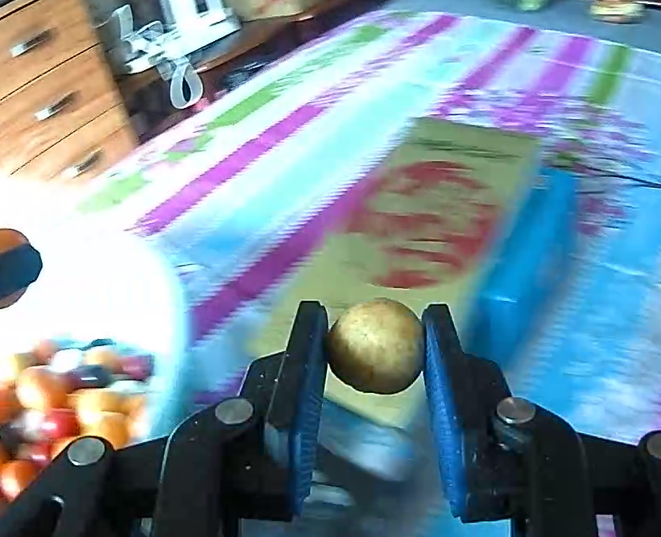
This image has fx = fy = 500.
Of the spot at [263, 2] and the spot at [396, 210], the shallower in depth is the spot at [396, 210].
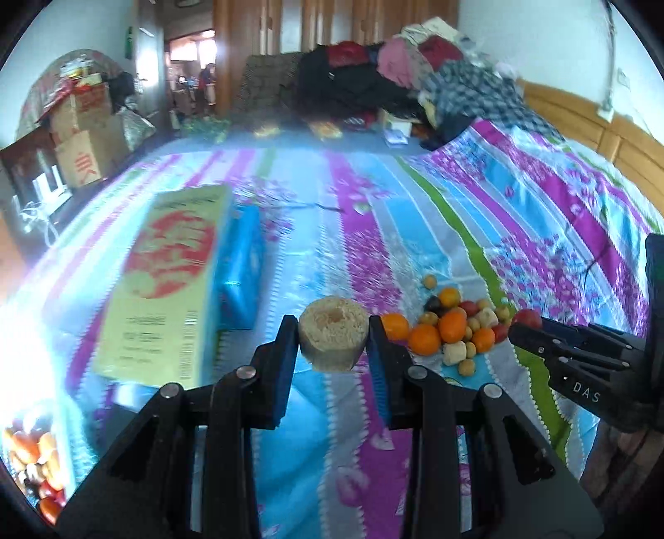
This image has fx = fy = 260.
Of the spot at [330, 338] and the spot at [292, 290], the shallower in depth is the spot at [330, 338].
